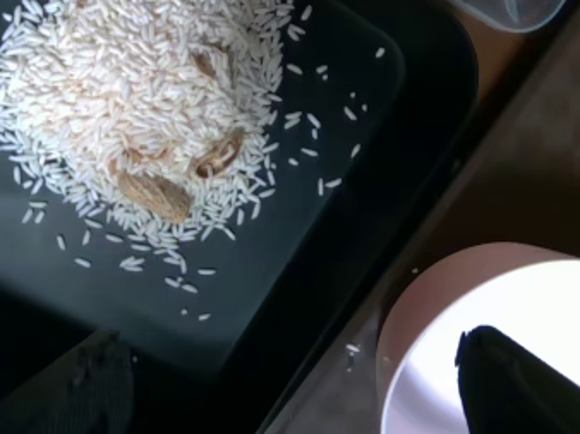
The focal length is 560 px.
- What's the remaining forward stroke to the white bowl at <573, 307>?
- Approximately 108 mm
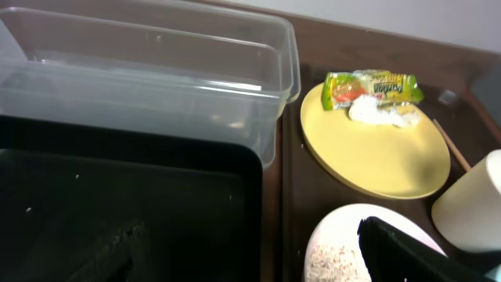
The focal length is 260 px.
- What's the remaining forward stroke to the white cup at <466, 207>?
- Approximately 103 mm
